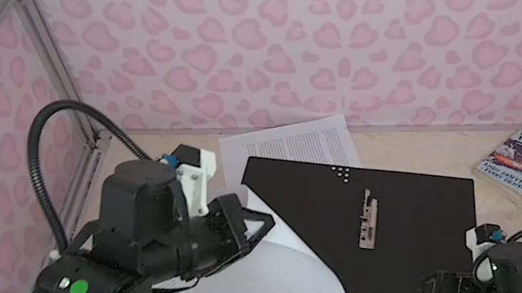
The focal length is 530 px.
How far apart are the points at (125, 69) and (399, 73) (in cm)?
58.7
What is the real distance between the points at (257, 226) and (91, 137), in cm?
76.5
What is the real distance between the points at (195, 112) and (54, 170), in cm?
32.5
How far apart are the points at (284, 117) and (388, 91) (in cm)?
24.7
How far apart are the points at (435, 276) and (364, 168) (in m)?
0.40
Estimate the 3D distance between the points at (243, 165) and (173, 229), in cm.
61.9
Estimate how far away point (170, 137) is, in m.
1.23
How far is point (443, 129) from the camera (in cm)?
125.3
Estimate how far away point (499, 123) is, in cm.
126.6
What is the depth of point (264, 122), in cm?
124.9
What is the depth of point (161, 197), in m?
0.49
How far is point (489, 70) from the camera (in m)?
1.15
